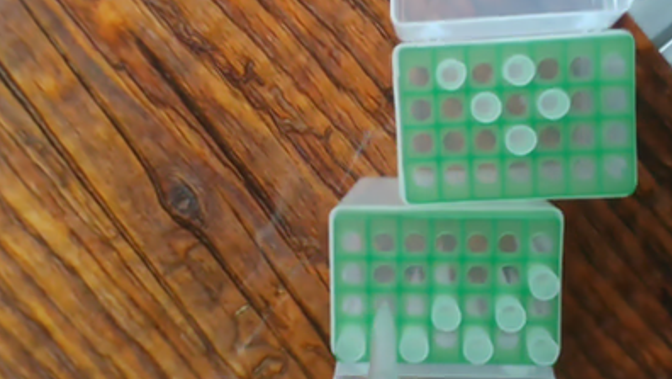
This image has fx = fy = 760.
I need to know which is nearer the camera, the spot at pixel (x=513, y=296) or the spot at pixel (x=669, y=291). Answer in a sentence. Of the two, the spot at pixel (x=513, y=296) and the spot at pixel (x=669, y=291), the one nearest the camera is the spot at pixel (x=513, y=296).
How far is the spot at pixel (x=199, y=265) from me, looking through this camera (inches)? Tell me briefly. The spot at pixel (x=199, y=265) sits 22.2 inches from the camera.
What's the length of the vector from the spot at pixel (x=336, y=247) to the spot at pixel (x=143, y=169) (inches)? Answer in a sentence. A string stretched from the spot at pixel (x=336, y=247) to the spot at pixel (x=143, y=169) would measure 8.1 inches.
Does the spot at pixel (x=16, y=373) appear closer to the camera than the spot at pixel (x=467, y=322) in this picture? Nope
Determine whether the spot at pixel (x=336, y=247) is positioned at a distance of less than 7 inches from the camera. Nope
